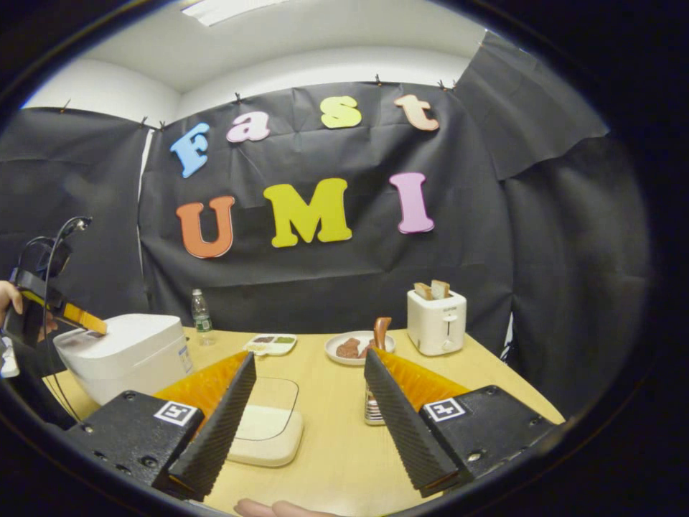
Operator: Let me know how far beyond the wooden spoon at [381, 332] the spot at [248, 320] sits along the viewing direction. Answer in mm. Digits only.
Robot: 546
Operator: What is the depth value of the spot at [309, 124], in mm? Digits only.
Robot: 970
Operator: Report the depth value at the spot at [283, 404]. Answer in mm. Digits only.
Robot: 362
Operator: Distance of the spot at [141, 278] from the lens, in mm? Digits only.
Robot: 848
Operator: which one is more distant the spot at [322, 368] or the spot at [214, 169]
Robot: spot at [214, 169]
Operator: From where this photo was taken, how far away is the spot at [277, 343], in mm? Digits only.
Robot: 688
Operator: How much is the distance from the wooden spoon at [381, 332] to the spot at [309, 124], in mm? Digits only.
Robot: 1090
